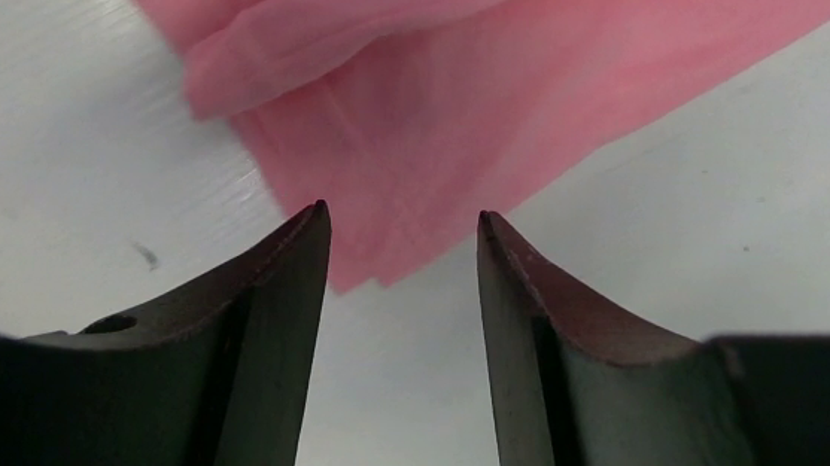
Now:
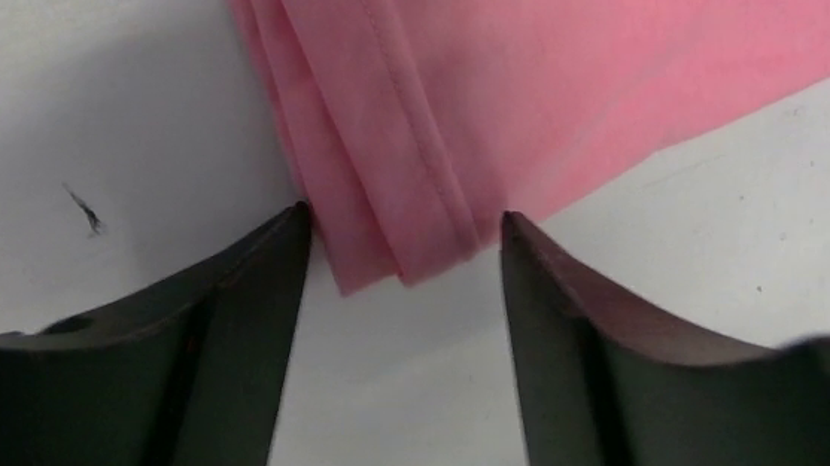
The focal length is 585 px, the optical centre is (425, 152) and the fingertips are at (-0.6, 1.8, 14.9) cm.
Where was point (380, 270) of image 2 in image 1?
[361, 272]
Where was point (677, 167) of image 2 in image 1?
[633, 153]
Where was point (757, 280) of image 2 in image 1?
[741, 241]
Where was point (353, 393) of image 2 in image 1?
[368, 364]
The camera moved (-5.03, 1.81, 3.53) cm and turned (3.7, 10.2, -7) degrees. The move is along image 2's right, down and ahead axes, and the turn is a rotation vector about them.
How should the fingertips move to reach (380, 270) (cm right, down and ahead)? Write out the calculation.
In image 1: (361, 272)
Lens distortion: small
Without the rotation = (361, 272) rotated by (-3.7, -10.2, 7) degrees = (233, 302)
Shift in x = 233 - 380 = -147 px
Pixels from centre = 233 - 425 = -192 px
Depth = (focal length · move right - pixels from centre · move ahead) / shift = (585 · (-5.03) - (-192) · 3.53) / (-147) = (-2942.55 - (-677.76)) / (-147) = -2264.79 / (-147) = 15.4 cm
Right of the camera = (x - centre x) · depth / focal length = (380 - 425) · 15.4 / 585 = -1.2 cm
Down from the camera = (y - centre y) · depth / focal length = (270 - 152) · 15.4 / 585 = 3.1 cm
From the fingertips = (right, down, depth) - fingertips = (-1.2, 3.1, 15.4) - (-0.6, 1.8, 14.9) = (-0.6, 1.3, 0.5) cm
Is that point where the fingertips would close? maybe
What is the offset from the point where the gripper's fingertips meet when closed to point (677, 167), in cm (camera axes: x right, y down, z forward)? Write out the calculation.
In image 1: (633, 153)
Lens distortion: small
Without the rotation = (633, 153) rotated by (-3.7, -10.2, 7) degrees = (518, 208)
Shift in x = 518 - 677 = -159 px
Pixels from centre = 518 - 425 = 93 px
Depth = (focal length · move right - pixels from centre · move ahead) / shift = (585 · (-5.03) - 93 · 3.53) / (-159) = (-2942.55 - 328.29) / (-159) = -3270.84 / (-159) = 20.6 cm
Right of the camera = (x - centre x) · depth / focal length = (677 - 425) · 20.6 / 585 = 8.9 cm
Down from the camera = (y - centre y) · depth / focal length = (167 - 152) · 20.6 / 585 = 0.5 cm
From the fingertips = (right, down, depth) - fingertips = (8.9, 0.5, 20.6) - (-0.6, 1.8, 14.9) = (9.5, -1.3, 5.7) cm
Is that point where the fingertips would close? no
